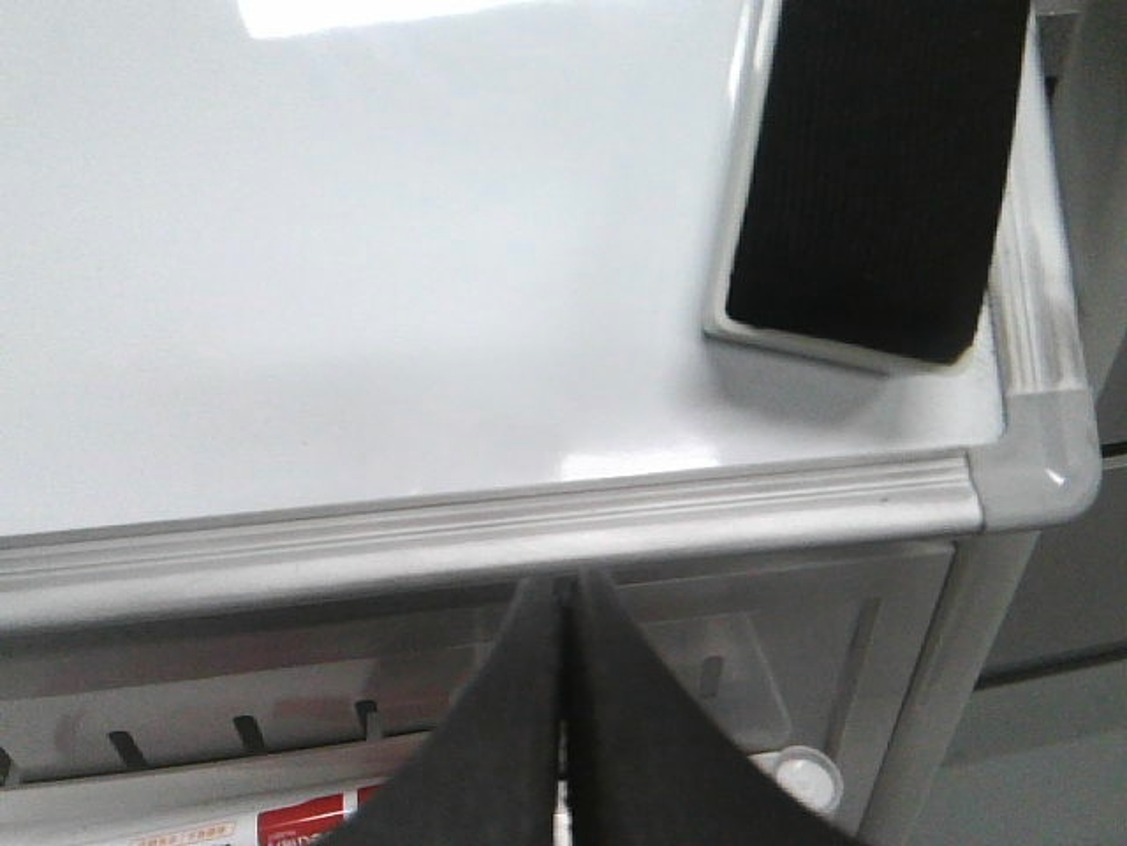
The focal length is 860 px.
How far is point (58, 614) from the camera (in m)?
0.179
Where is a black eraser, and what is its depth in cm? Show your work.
Position in the image: (874, 166)
Edge pixels: (738, 147), (1005, 196)
Size in pixels = √((1005 − 738)² + (196 − 147)²) = 271 px
Actual size ≈ 5.3 cm
Distance from the camera = focal length × actual size ÷ size in pixels = 860 × 5.3 ÷ 271 = 16.8 cm
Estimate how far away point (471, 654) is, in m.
0.217
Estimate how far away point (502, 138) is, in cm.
19.6
